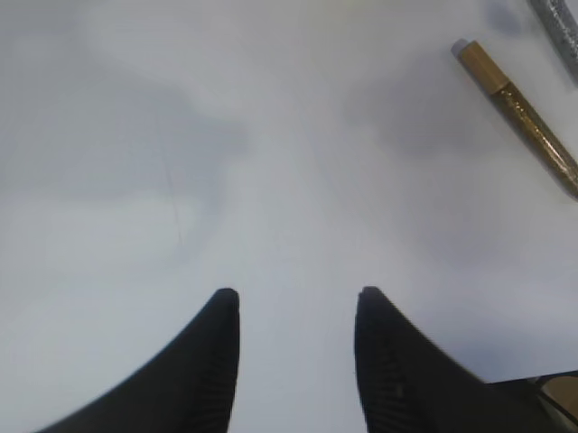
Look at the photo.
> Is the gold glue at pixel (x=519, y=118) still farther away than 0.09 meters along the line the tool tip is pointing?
yes
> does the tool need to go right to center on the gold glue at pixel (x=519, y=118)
yes
